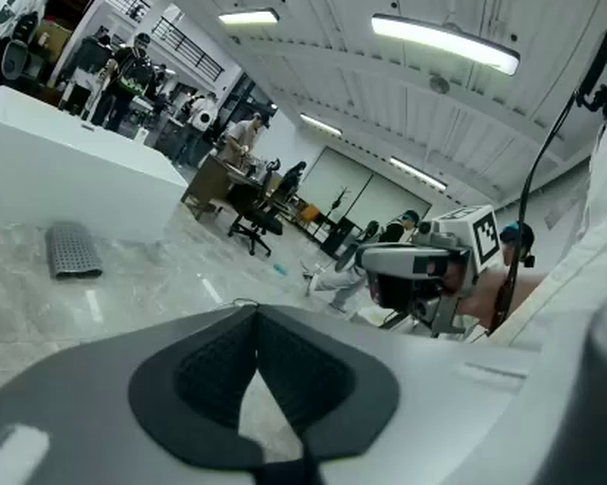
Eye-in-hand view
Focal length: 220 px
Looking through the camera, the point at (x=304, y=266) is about 3.7 meters away.
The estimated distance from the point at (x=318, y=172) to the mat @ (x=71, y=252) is 4.9 meters.
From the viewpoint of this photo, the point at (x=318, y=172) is 5.1 meters away.
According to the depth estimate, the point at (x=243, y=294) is 1.9 meters from the camera.
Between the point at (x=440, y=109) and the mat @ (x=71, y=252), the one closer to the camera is the mat @ (x=71, y=252).
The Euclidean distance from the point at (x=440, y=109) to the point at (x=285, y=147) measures 3.4 meters.
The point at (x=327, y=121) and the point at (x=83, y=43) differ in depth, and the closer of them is the point at (x=83, y=43).
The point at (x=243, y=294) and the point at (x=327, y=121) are 4.1 meters apart.
